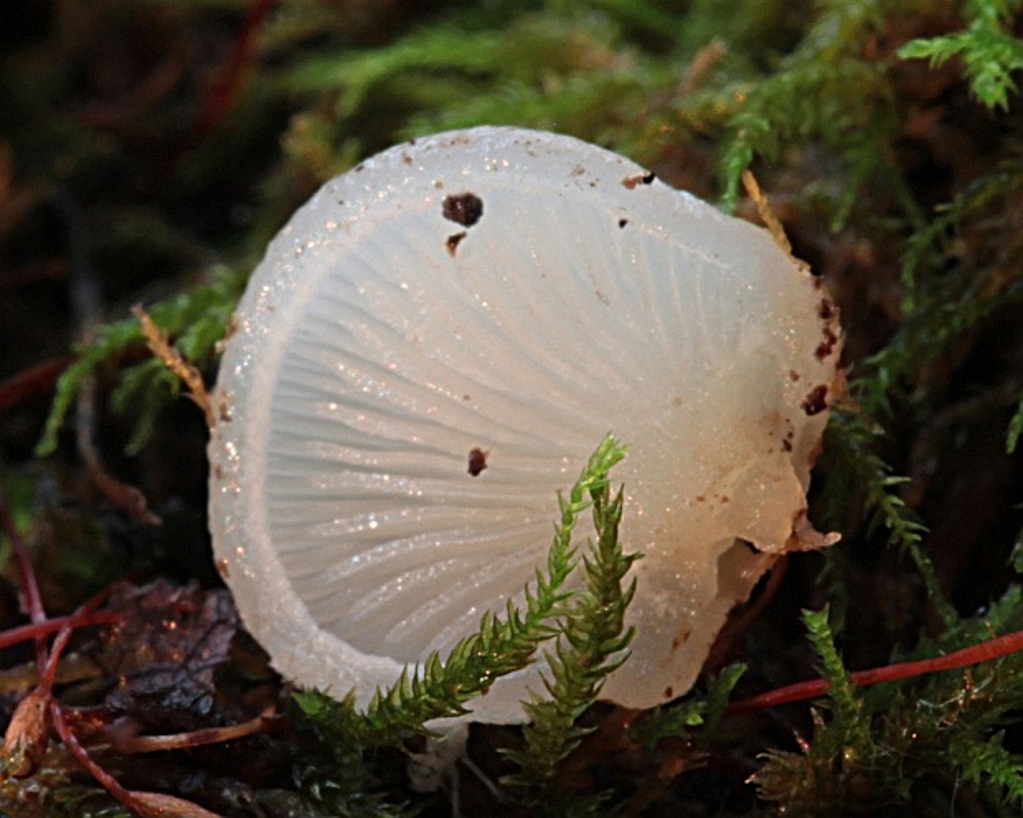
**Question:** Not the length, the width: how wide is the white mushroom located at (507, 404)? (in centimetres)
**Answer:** 1.6 cm

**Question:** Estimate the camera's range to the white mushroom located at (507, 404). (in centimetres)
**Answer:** 4.9 cm

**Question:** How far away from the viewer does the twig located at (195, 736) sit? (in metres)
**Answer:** 0.049 m

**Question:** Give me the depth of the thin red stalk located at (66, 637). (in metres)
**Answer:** 0.053 m

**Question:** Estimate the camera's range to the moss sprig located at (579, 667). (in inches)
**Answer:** 1.8 in

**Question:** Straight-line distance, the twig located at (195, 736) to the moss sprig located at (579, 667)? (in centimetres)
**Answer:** 1.0 cm

